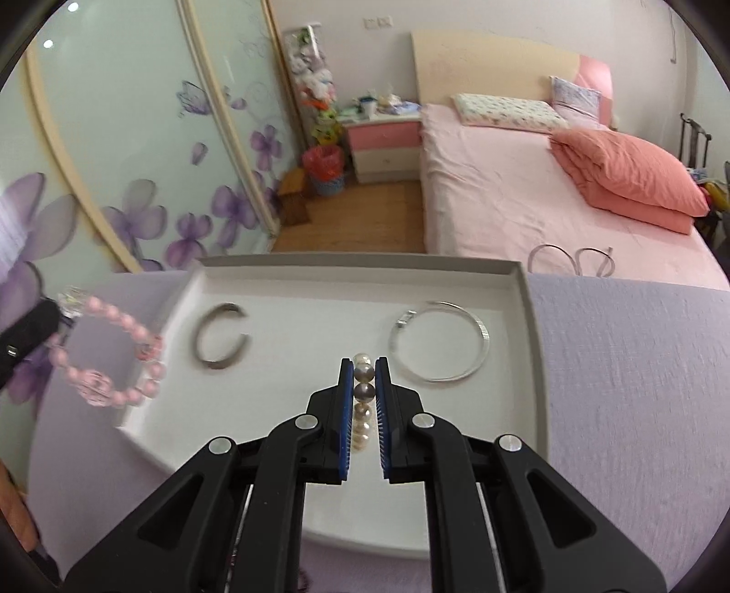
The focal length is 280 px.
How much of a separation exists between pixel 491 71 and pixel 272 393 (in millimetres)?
2025

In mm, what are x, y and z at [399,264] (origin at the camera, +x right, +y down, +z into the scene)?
(30, -26, 233)

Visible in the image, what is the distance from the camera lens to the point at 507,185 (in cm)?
84.4

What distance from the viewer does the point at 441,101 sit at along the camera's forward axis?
4.841ft

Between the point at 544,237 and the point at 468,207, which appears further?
the point at 468,207

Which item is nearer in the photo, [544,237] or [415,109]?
[544,237]

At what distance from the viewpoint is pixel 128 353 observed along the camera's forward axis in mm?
245

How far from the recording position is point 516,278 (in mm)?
200

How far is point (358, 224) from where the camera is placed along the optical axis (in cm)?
152.6

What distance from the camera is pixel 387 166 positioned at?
167.9 centimetres

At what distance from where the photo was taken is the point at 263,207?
4.723ft

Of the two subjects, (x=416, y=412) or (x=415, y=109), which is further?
(x=415, y=109)

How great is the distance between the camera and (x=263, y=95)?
128.9cm

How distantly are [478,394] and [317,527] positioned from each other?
13.9cm

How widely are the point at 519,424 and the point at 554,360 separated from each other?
2.48 inches

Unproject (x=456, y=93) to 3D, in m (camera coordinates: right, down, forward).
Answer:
(0.596, -1.314, 1.406)

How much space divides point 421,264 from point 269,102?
1.745 m

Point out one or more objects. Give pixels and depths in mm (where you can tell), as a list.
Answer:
- pearl bracelet [364,402]
- dark open cuff bangle [219,337]
- thin silver bangle [438,341]
- white tray [525,309]: 180 mm
